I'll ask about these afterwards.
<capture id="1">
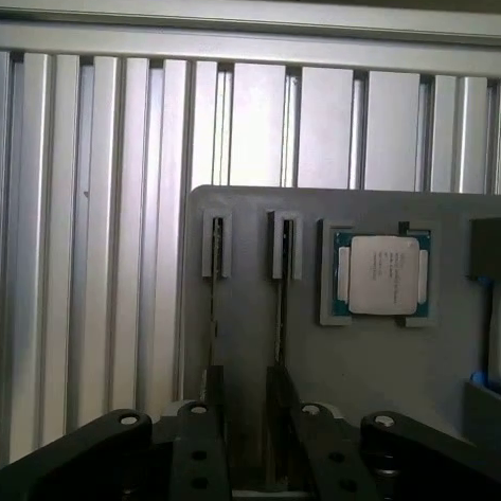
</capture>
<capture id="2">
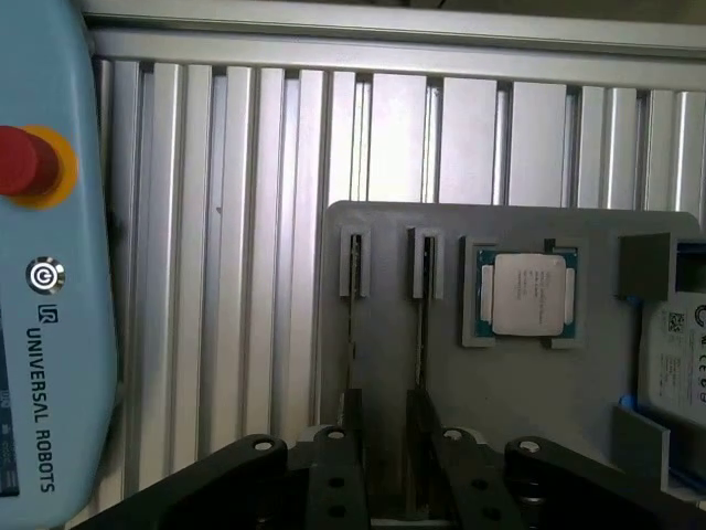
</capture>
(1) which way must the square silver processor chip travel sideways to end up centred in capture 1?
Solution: Left.
